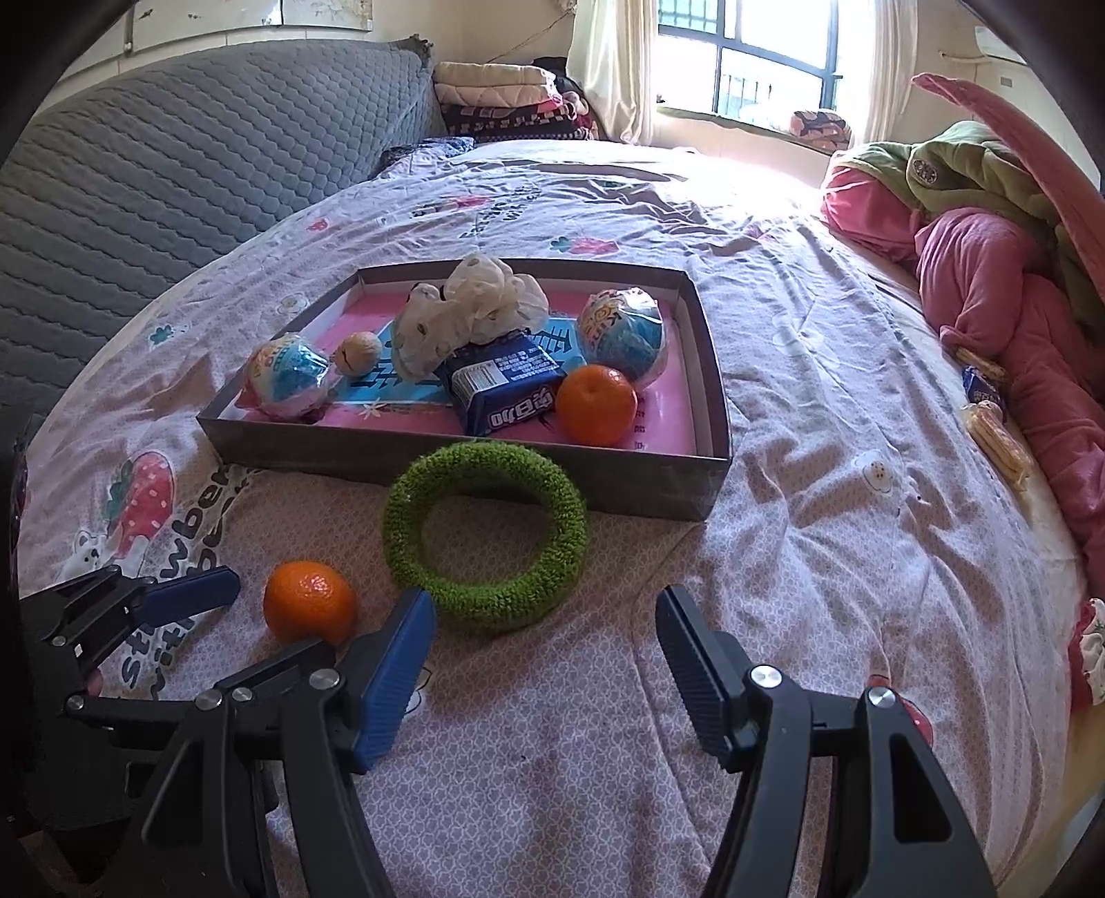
Report the vector from the camera to the blue foil snack packet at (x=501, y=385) as three numbers in inches, with axes x right, y down, z forward.
(-0.9, -1.9, 8.0)

